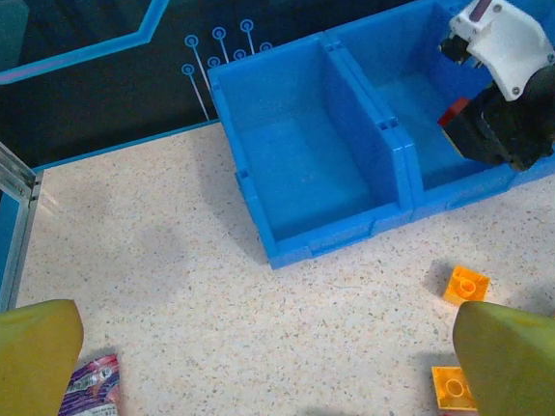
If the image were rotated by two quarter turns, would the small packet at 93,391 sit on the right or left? Right
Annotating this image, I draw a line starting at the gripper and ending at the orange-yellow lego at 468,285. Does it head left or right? Right
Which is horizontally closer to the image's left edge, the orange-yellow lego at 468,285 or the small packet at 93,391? The small packet
